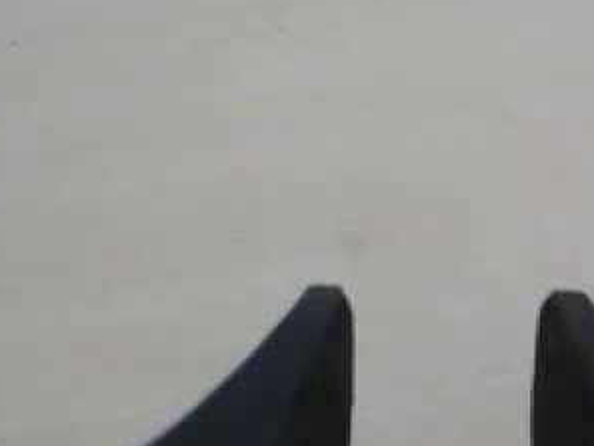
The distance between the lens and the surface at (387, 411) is 31.7 centimeters.
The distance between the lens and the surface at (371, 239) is 37.6 centimeters.
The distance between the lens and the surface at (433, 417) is 31.4 centimeters.
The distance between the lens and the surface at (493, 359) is 32.8 centimeters.
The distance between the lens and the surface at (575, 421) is 9.5 centimeters.
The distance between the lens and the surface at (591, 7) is 49.4 centimeters.
